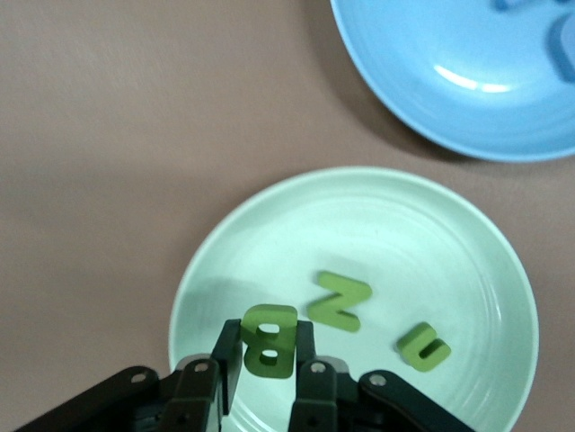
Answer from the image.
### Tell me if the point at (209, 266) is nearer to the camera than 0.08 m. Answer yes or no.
No

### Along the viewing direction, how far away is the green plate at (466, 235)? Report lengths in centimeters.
Around 18.5 cm.

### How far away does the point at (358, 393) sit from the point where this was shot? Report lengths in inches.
Maybe 4.4 in.

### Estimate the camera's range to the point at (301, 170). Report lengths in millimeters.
Maybe 196 mm.

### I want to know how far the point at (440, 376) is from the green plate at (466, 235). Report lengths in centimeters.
About 8.8 cm.

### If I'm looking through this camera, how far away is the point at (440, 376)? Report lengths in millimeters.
Roughly 206 mm.

